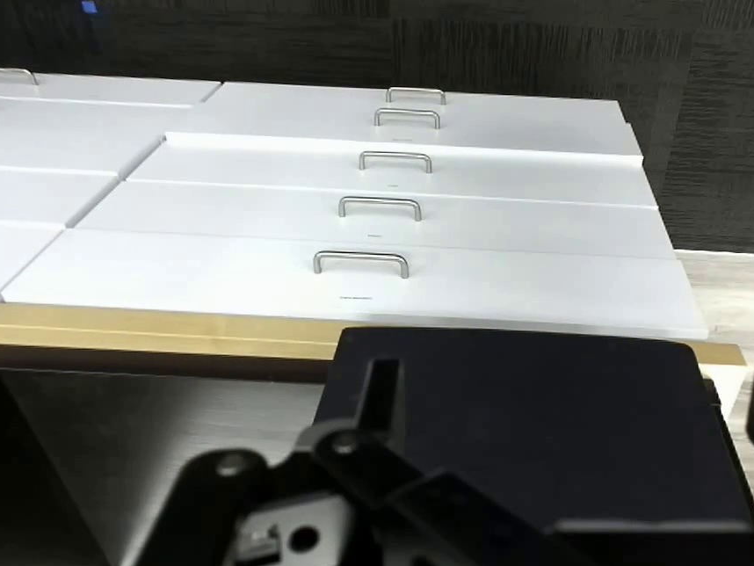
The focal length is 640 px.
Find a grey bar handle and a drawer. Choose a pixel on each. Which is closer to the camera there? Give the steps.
Grey bar handle: pixel (366, 155), depth ≈ 100.9 cm
Drawer: pixel (151, 207), depth ≈ 88.3 cm
Depths: 88.3 < 100.9
Answer: drawer
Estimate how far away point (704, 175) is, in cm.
152.6
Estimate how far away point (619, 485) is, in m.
0.461
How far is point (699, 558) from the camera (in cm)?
9.0
